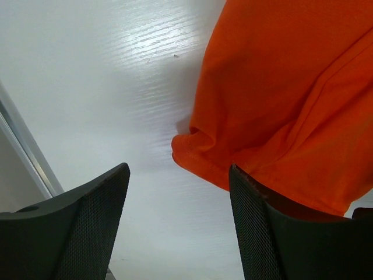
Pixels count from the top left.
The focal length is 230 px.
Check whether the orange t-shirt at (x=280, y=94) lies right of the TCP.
Yes.

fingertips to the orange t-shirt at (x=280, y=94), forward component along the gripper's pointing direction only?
2.2 in.

